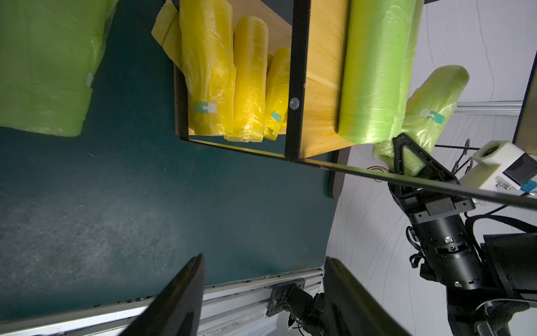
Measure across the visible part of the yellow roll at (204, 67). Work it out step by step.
Real size ≈ 5.6 cm
Edge pixels: (181, 68), (234, 66)
Apparent size = √((234 − 181)² + (68 − 66)²) = 53 px
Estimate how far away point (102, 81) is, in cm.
17.5
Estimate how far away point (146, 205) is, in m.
0.221
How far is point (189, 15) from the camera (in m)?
0.178
